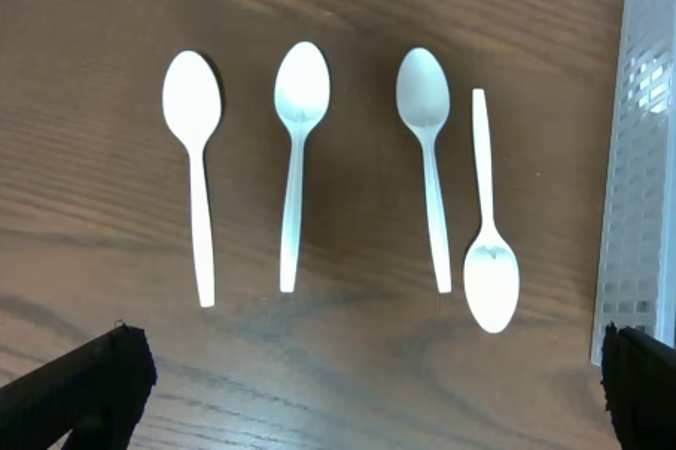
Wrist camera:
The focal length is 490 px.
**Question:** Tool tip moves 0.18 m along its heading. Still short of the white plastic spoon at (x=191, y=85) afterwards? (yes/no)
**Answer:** Yes

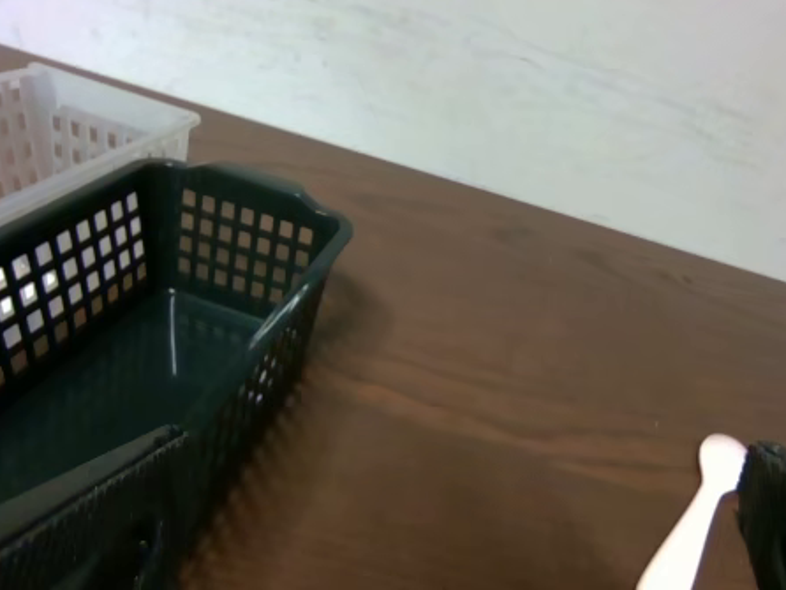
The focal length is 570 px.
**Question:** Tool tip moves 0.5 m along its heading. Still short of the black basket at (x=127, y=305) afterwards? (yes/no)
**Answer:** No

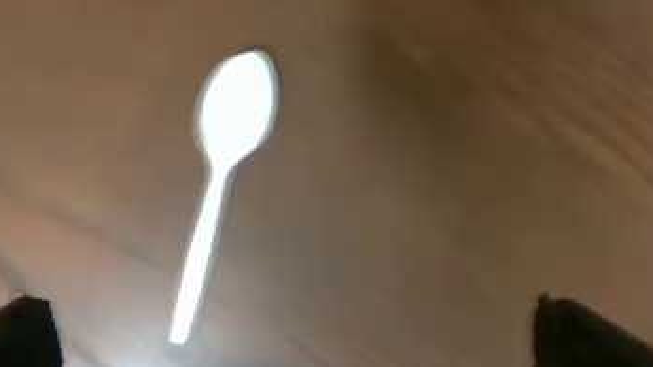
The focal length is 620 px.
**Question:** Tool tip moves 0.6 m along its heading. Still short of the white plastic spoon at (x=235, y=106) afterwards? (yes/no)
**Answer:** No

